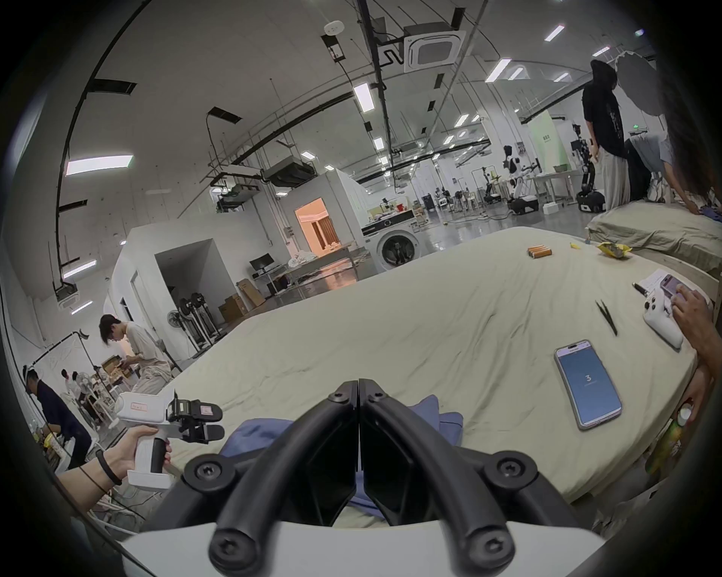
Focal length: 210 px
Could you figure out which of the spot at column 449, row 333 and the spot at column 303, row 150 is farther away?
the spot at column 303, row 150
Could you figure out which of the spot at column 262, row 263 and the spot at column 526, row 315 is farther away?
the spot at column 262, row 263
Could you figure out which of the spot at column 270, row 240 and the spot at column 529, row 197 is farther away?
the spot at column 270, row 240
